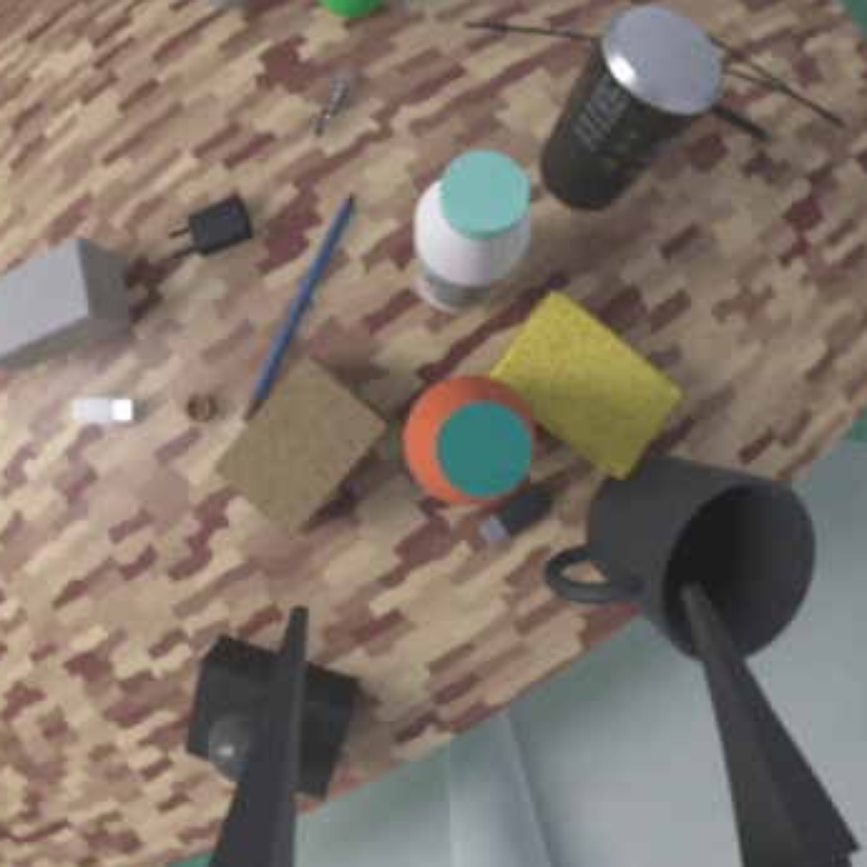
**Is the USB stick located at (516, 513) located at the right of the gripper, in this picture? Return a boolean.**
true

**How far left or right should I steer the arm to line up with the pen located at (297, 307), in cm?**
left by 8.2 centimeters

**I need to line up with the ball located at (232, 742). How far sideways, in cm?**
left by 11.0 centimeters

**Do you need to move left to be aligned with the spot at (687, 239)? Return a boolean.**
false

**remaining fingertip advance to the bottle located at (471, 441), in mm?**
55 millimeters

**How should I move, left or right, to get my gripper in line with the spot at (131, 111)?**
left

